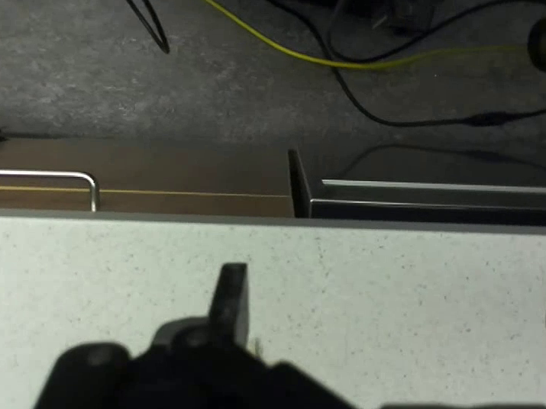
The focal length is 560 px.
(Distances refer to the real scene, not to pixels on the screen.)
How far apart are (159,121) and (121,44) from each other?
20.9cm

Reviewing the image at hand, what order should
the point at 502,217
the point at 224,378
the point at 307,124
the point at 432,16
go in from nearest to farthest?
the point at 224,378 < the point at 502,217 < the point at 432,16 < the point at 307,124

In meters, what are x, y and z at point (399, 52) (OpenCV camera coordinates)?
(0.300, -0.362, 1.325)

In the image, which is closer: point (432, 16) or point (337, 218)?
point (337, 218)

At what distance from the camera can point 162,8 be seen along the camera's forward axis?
1.37 metres

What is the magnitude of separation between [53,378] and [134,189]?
0.53 m

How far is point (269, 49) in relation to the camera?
137.6 centimetres

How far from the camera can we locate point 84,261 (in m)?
0.42

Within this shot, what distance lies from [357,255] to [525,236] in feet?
0.40

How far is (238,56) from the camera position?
54.57 inches

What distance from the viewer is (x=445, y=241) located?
0.40m

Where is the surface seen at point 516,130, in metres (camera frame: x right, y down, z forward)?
(0.602, -0.182, 1.370)

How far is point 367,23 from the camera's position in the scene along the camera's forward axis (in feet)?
4.35

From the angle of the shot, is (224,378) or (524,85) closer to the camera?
(224,378)

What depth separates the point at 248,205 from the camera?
567mm

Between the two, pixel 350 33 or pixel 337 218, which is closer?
pixel 337 218

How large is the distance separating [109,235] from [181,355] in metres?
0.32

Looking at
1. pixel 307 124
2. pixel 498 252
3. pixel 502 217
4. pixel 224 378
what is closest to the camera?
pixel 224 378

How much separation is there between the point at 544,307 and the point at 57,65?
1331 millimetres

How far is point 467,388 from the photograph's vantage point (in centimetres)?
42.6

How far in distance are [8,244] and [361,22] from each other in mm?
1095

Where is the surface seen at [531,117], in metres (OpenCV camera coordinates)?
(0.637, -0.216, 1.368)

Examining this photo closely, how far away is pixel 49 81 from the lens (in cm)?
143.9
